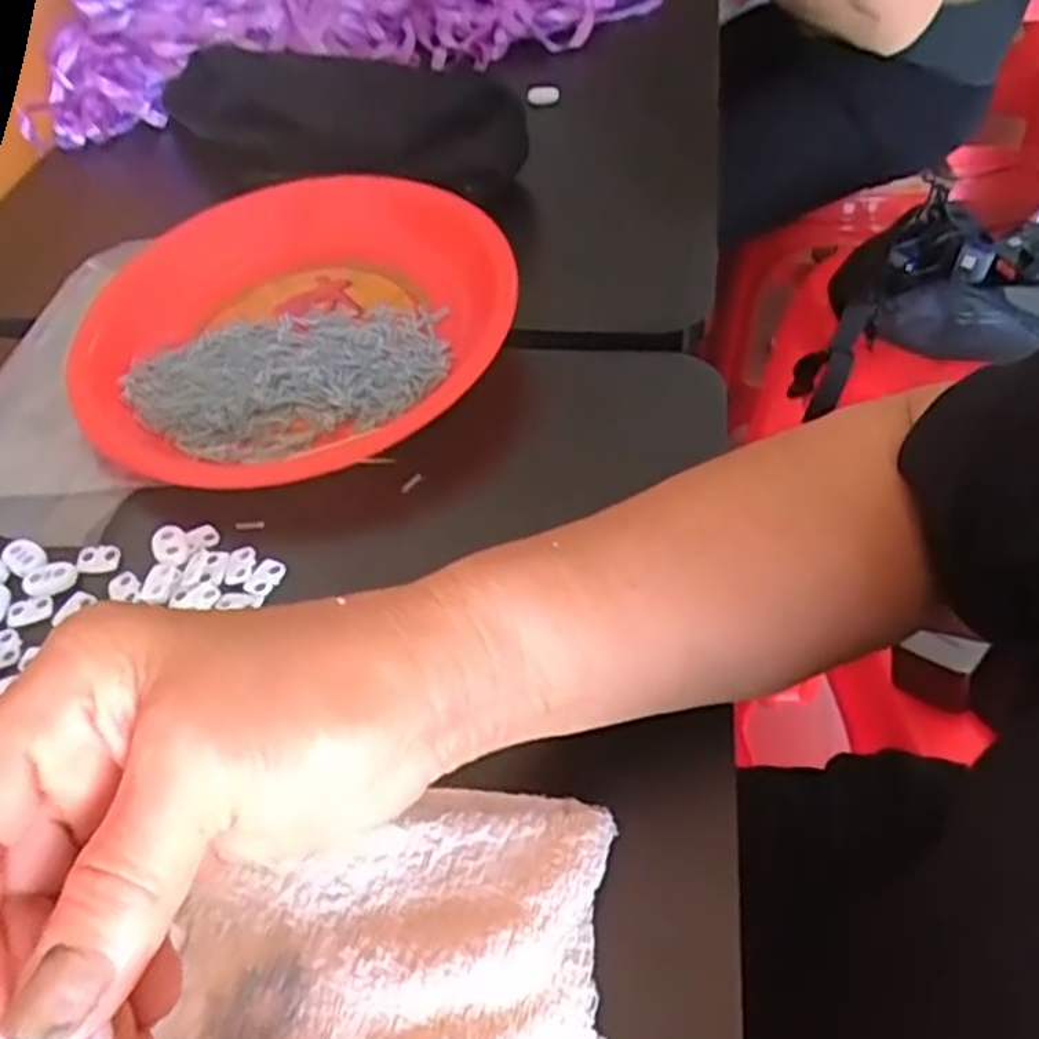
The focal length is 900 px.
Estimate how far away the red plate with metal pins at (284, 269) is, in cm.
46.8
